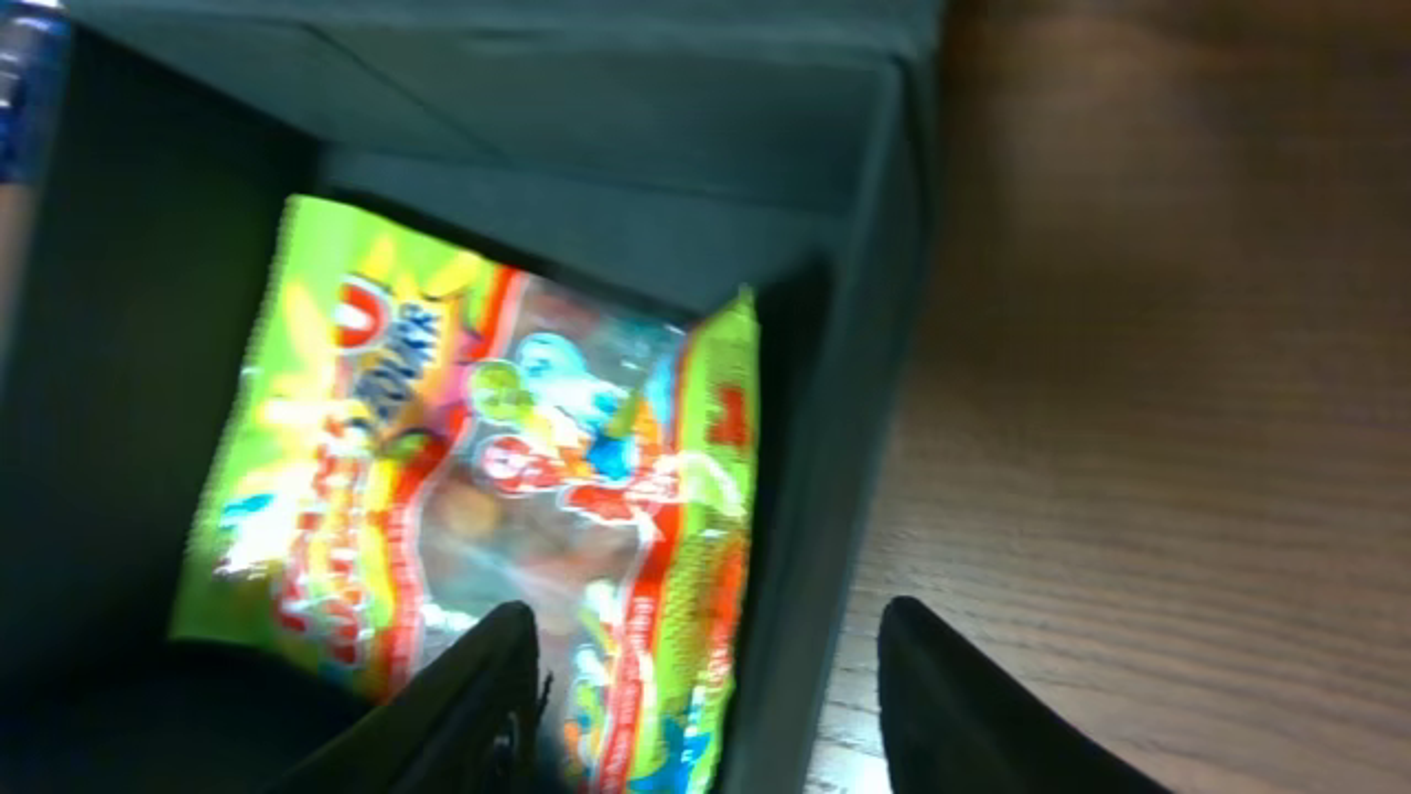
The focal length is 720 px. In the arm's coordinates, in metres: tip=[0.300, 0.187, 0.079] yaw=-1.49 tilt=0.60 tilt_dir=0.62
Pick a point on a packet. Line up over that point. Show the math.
Packet: pixel (488, 444)
Spot straight below the gripper: (817, 558)
Gap right in the image ≈ -0.087 m
Gap up in the image ≈ 0.027 m
Image right, in the arm's axes = (cos(yaw), sin(yaw)) = (cos(-1.49), sin(-1.49)) = (0.081, -0.997)
Image up, in the arm's axes = (-sin(yaw), cos(yaw)) = (0.997, 0.081)
Move = gap right × image right + gap up × image up = -0.087 × (0.081, -0.997) + 0.027 × (0.997, 0.081) = (0.020, 0.089) m
New position = tip + move = (0.300, 0.187) + (0.020, 0.089) = (0.320, 0.276) m
Distance to move = √(0.020² + 0.089²) = 0.091 m
Already lined up (within 0.02 m)? 0.091 ≥ 0.02, so no
